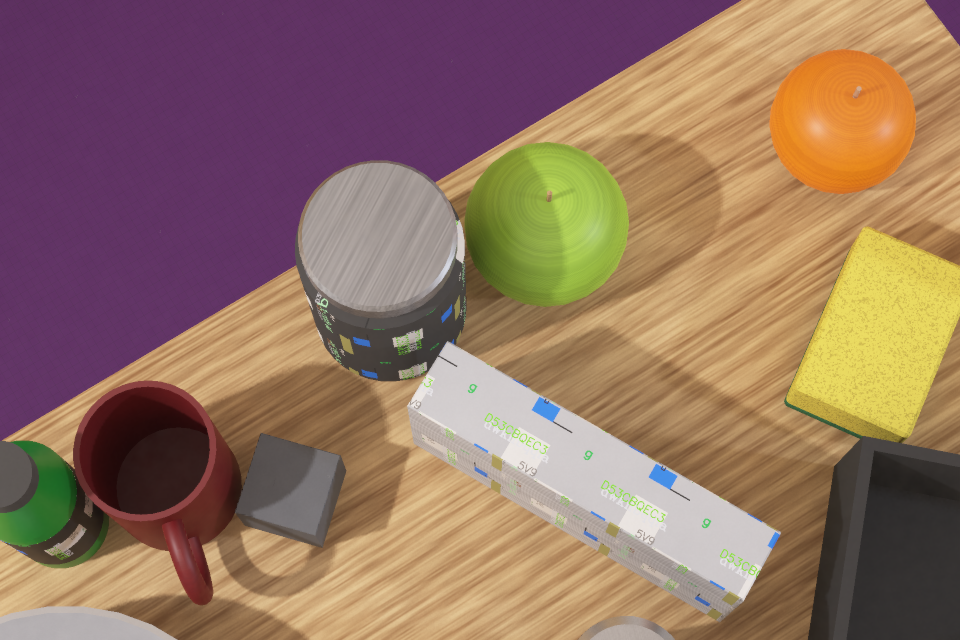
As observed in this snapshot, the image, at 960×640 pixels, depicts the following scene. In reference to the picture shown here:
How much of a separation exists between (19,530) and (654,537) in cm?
28.8

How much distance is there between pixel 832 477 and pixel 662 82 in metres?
0.231

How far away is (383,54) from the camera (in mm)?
2029

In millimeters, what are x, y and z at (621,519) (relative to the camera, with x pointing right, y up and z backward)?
(65, -92, -848)

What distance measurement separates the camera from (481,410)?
2.827ft

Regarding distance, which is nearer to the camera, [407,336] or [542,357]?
[407,336]

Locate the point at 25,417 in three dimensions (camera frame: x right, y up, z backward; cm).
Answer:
(-47.2, -10.1, -192.0)

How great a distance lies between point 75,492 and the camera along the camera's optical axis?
2.820 ft

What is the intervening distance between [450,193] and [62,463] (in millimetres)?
258

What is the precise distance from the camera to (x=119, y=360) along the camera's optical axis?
1936 mm

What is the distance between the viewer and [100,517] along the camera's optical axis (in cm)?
91.5

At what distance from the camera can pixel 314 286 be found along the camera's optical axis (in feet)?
2.779

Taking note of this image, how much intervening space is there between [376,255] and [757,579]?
0.856 ft

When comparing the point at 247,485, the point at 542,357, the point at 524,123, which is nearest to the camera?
the point at 247,485

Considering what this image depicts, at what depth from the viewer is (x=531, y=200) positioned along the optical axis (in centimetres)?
90.2

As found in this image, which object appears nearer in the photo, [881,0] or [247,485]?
[247,485]

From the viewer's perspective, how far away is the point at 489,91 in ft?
6.616
